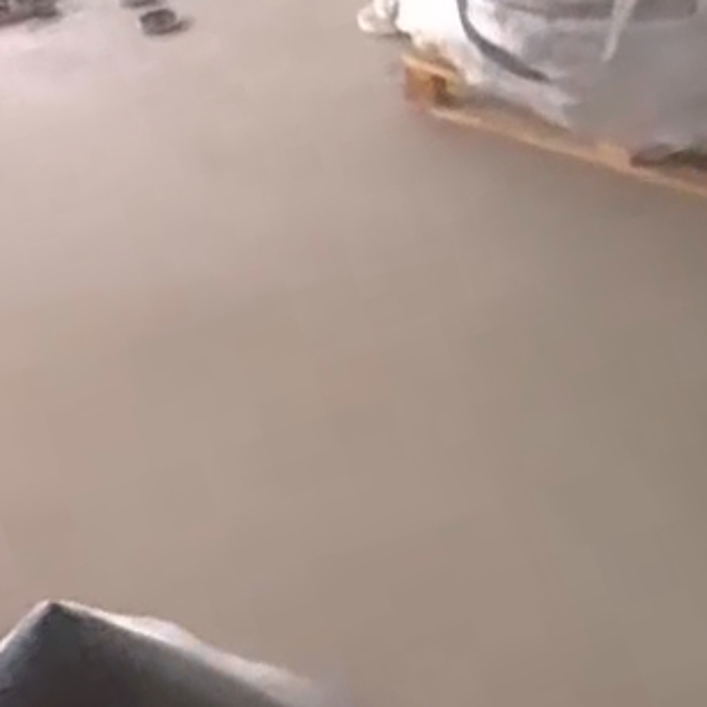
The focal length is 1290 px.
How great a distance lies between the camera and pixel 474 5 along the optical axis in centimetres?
238.8

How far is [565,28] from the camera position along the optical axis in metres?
2.405

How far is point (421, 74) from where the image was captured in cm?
287.3

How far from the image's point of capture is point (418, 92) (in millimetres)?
2924

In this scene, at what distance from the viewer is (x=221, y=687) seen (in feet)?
3.237

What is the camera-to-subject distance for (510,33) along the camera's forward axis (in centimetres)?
242.4

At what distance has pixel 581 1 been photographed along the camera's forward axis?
7.750 ft

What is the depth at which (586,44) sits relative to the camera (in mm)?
2424
